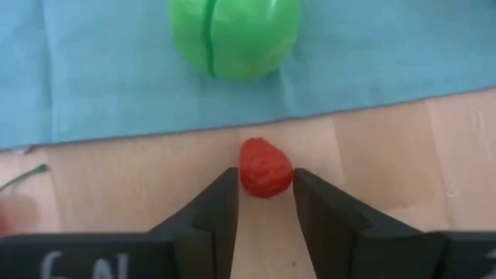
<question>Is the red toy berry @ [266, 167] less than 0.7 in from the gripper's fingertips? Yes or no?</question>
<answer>yes</answer>
